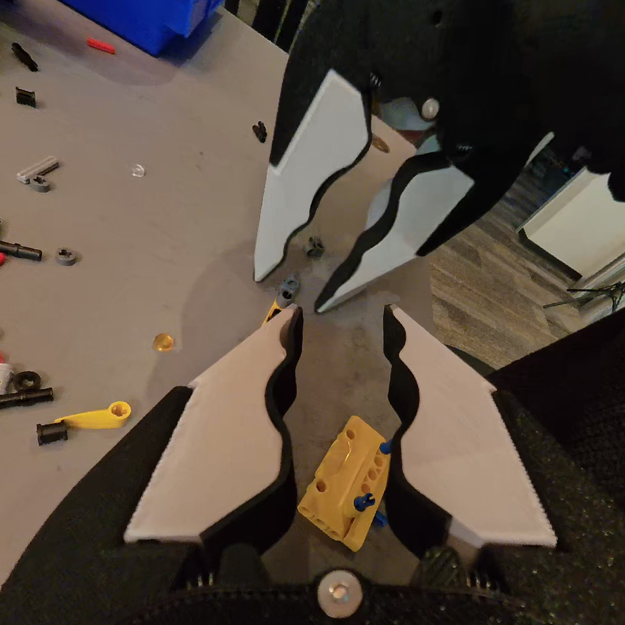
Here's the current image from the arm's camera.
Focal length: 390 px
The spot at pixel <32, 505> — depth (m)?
About 0.12 metres.

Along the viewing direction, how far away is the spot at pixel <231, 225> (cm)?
About 25 centimetres.

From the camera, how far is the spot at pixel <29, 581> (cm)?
About 6 centimetres.

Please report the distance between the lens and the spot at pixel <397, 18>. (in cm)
About 13 centimetres.

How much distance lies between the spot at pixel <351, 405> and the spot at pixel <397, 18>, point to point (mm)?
About 164 millimetres.

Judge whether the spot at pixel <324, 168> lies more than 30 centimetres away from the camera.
No.

